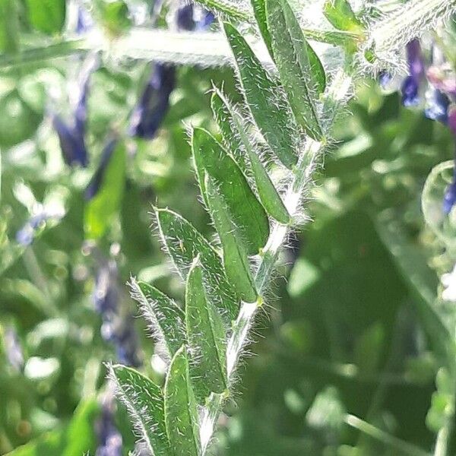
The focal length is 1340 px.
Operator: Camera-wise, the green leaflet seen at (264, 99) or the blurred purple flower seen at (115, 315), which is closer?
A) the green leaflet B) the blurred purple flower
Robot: A
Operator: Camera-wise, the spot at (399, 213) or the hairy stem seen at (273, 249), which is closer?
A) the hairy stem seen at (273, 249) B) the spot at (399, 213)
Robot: A
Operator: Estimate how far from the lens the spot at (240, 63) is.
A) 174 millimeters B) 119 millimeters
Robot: B
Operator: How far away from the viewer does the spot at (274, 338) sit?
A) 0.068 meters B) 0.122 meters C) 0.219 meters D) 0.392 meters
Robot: C
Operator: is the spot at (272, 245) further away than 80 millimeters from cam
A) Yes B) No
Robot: A
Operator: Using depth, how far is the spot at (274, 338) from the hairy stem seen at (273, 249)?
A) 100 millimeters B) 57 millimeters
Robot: A
